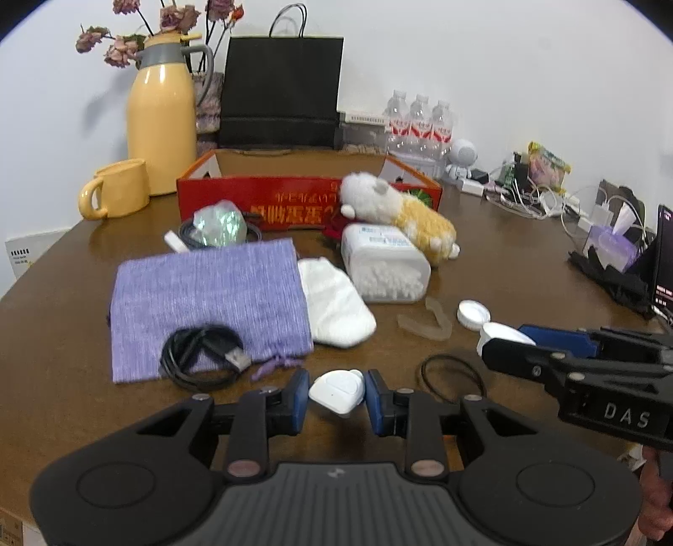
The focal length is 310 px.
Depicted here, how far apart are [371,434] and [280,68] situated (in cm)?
68.1

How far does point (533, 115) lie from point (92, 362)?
1133 millimetres

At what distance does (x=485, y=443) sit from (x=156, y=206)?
20.96 inches

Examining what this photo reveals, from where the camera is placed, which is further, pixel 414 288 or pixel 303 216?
pixel 303 216

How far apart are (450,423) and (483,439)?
0.03 metres

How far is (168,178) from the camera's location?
0.47 meters

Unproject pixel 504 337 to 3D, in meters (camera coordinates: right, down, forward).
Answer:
(0.099, 0.020, 0.164)

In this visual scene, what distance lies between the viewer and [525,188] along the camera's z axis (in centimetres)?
77.6

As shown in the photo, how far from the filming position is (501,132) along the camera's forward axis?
73.1cm

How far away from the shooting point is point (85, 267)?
0.27m

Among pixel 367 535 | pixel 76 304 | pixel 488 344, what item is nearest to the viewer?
pixel 367 535

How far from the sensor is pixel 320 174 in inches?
21.38

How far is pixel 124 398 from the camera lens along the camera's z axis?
15.8 centimetres

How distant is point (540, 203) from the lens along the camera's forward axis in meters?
0.72

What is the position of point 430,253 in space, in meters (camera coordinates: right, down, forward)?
(0.093, -0.049, 0.298)

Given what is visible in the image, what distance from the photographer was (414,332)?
9.43 inches

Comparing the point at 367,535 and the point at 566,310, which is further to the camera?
the point at 566,310

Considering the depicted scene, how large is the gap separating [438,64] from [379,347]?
80.0 centimetres

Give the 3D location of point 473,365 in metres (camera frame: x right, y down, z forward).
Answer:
(0.101, 0.046, 0.214)

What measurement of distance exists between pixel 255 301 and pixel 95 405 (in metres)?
0.13

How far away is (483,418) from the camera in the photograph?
0.265ft

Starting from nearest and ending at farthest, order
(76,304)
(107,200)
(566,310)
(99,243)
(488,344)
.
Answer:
(488,344) < (76,304) < (566,310) < (99,243) < (107,200)

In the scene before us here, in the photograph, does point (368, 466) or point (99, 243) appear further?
point (99, 243)
